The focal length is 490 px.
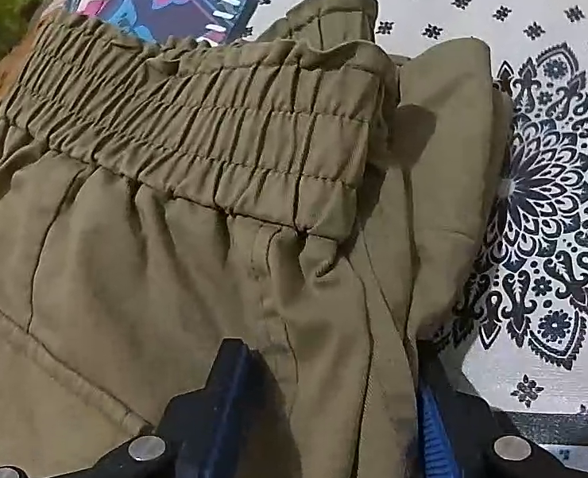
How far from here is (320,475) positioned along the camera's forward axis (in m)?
0.096

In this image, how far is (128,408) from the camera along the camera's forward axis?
11.6 centimetres

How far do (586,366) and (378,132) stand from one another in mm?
80

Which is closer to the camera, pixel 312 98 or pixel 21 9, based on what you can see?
pixel 312 98

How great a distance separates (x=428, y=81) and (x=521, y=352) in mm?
81

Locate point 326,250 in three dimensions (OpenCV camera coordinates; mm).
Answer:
(8, 3, 118)

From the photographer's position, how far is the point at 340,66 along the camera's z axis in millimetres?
129

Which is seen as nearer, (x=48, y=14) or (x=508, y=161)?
(x=508, y=161)

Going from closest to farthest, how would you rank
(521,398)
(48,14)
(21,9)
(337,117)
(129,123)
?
(521,398) < (337,117) < (129,123) < (48,14) < (21,9)

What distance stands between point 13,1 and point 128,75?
5.232 feet

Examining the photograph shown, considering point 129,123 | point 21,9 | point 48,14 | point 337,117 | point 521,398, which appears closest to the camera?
point 521,398

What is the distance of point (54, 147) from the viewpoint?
6.40 inches

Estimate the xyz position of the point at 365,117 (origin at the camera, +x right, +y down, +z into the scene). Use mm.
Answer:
(18, -31, 122)

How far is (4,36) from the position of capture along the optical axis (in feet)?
4.549

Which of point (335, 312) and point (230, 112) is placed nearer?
point (335, 312)

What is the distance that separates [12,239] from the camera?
5.93 inches

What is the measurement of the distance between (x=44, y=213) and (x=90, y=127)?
3.4 centimetres

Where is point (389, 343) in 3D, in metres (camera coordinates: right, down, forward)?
(0.021, 0.023, 0.106)

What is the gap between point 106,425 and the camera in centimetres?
11.5

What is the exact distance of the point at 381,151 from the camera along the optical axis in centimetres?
12.8

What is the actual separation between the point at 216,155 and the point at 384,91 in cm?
5.0

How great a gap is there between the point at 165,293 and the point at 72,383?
3.8 centimetres

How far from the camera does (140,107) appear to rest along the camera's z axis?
15.4 centimetres
